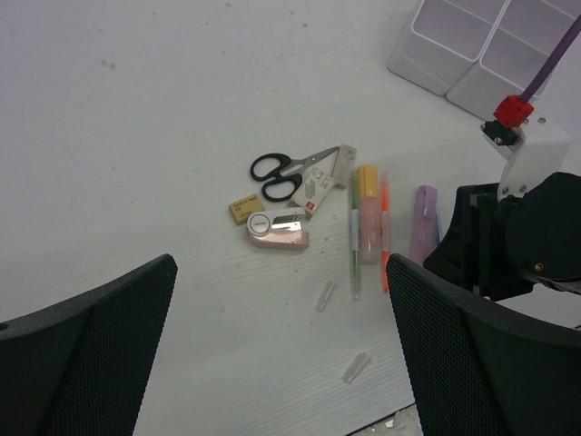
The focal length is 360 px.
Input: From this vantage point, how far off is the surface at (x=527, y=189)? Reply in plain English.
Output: The camera's distance to the surface at (x=527, y=189) comes out to 28.4 cm.
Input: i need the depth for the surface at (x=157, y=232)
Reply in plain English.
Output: The surface at (x=157, y=232) has a depth from the camera of 36.1 cm.
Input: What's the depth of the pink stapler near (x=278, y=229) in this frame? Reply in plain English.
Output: By my estimate, the pink stapler near (x=278, y=229) is 36.3 cm from the camera.
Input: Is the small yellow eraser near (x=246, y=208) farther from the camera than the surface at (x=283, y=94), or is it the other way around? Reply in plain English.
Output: Comparing the small yellow eraser near (x=246, y=208) with the surface at (x=283, y=94), the object at greater depth is the surface at (x=283, y=94).
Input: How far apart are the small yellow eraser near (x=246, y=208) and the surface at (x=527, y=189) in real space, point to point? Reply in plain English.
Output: The small yellow eraser near (x=246, y=208) and the surface at (x=527, y=189) are 25.7 cm apart.
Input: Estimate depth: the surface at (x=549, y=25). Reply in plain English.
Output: The depth of the surface at (x=549, y=25) is 45.3 cm.
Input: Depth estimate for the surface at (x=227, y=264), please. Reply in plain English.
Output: The picture puts the surface at (x=227, y=264) at a depth of 36.4 cm.
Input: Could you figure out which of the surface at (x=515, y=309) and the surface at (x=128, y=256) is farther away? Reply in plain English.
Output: Measured from the camera, the farther of the surface at (x=515, y=309) and the surface at (x=128, y=256) is the surface at (x=515, y=309).
